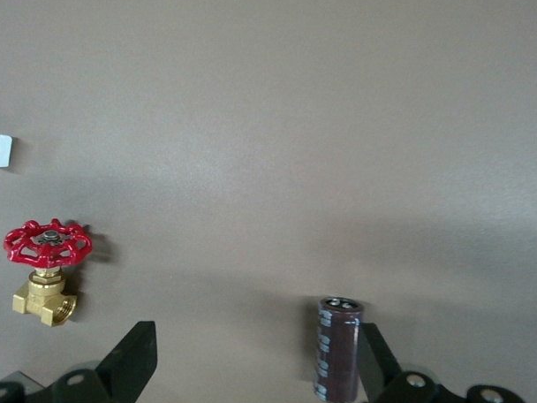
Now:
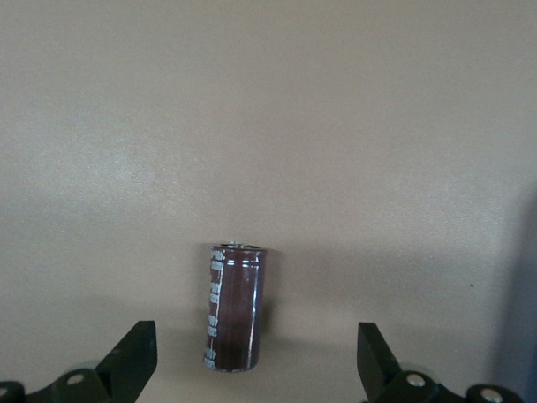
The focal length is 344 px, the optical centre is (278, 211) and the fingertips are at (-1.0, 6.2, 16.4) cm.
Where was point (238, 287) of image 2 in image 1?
[342, 340]
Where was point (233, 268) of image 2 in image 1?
[338, 325]
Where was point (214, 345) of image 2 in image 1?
[325, 384]
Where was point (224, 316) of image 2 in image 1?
[333, 362]
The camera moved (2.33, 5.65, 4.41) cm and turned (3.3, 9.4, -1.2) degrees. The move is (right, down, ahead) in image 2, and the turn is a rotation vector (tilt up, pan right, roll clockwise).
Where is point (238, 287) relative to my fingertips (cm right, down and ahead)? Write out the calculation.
Same point in image 1: (342, 340)
Lens distortion: small
Corrected for the turn = (342, 340) rotated by (-3.3, -9.4, 1.2) degrees = (283, 362)
Disparity in y = 362 - 287 = 75 px
Pixels from centre = 362 - 211 = 151 px
Depth = (focal length × move down - pixels from centre × move ahead) / disparity = (344 × 5.65 - 151 × 4.41) / 75 = (1943.6 - 665.91) / 75 = 1277.69 / 75 = 17.0 cm
Right of the camera = (x - centre x) × depth / focal length = (238 - 278) × 17.0 / 344 = -2.0 cm
Down from the camera = (y - centre y) × depth / focal length = (287 - 211) × 17.0 / 344 = 3.8 cm
Offset = (right, down, depth) - fingertips = (-2.0, 3.8, 17.0) - (-1.0, 6.2, 16.4) = (-1.0, -2.4, 0.6) cm
Would the fingertips close on that exact spot? no
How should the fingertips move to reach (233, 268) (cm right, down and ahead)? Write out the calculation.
Same point in image 1: (338, 325)
Lens distortion: small
Corrected for the turn = (338, 325) rotated by (-3.3, -9.4, 1.2) degrees = (279, 346)
Disparity in y = 346 - 268 = 78 px
Pixels from centre = 346 - 211 = 135 px
Depth = (focal length × move down - pixels from centre × move ahead) / disparity = (344 × 5.65 - 135 × 4.41) / 78 = (1943.6 - 595.35) / 78 = 1348.25 / 78 = 17.3 cm
Right of the camera = (x - centre x) × depth / focal length = (233 - 278) × 17.3 / 344 = -2.3 cm
Down from the camera = (y - centre y) × depth / focal length = (268 - 211) × 17.3 / 344 = 2.9 cm
Offset = (right, down, depth) - fingertips = (-2.3, 2.9, 17.3) - (-1.0, 6.2, 16.4) = (-1.3, -3.3, 0.9) cm
Would the fingertips close on that exact spot? no
